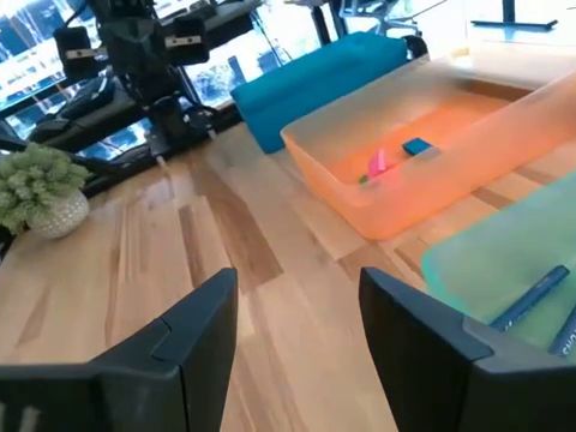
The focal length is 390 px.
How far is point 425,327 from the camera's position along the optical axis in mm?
73

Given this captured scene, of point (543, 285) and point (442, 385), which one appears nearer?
point (442, 385)

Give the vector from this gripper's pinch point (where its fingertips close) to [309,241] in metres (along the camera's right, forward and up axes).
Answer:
(0.015, 0.272, -0.007)

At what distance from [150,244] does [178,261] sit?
74 mm

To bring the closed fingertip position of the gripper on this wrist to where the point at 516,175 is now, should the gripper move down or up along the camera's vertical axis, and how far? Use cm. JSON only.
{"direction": "up", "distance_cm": 5.4}

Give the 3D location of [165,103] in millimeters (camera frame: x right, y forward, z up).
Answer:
(-223, 688, 203)

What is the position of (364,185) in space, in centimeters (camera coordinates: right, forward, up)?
(5.9, 30.7, 2.4)

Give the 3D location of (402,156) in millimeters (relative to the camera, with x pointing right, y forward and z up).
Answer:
(128, 442, 67)

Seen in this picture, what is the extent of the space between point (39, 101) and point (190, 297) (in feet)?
13.111

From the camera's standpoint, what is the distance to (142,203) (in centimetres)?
60.0

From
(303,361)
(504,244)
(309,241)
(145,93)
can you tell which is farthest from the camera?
(145,93)

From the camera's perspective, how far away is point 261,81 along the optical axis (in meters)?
0.682

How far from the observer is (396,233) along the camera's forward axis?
34.7cm

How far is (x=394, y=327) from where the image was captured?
85 mm

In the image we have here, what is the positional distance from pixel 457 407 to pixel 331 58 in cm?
70.8

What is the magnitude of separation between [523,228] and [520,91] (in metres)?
0.264

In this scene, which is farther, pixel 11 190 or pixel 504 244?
pixel 11 190

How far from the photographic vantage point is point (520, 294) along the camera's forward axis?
263mm

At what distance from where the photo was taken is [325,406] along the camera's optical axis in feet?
0.809

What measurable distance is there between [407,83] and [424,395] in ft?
1.548

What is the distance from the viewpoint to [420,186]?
0.328 metres

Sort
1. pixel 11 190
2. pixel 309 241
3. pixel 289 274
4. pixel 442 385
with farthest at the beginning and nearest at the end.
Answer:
pixel 11 190 → pixel 309 241 → pixel 289 274 → pixel 442 385

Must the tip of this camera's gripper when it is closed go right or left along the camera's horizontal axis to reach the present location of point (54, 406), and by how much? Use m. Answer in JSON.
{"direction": "left", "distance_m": 0.026}

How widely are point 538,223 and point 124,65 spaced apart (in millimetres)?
498

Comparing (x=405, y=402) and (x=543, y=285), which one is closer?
(x=405, y=402)

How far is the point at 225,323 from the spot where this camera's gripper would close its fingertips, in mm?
32

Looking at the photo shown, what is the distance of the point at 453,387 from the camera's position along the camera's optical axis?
0.215ft
